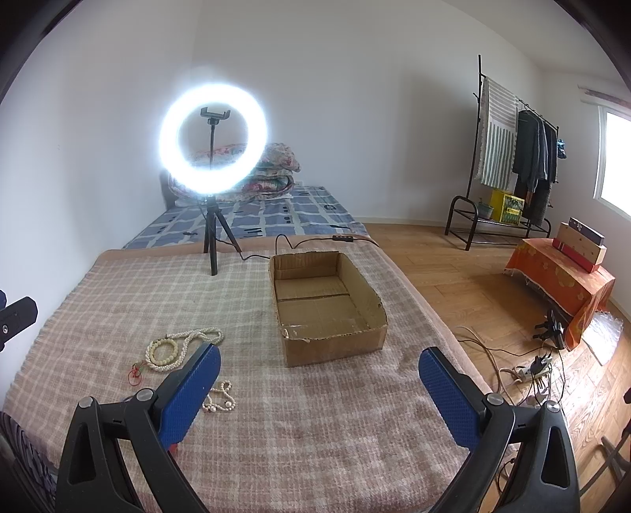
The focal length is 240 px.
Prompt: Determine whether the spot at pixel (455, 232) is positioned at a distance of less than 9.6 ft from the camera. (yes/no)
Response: yes

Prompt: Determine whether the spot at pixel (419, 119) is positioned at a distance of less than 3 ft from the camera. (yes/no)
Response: no

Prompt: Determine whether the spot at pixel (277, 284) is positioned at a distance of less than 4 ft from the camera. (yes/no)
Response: yes

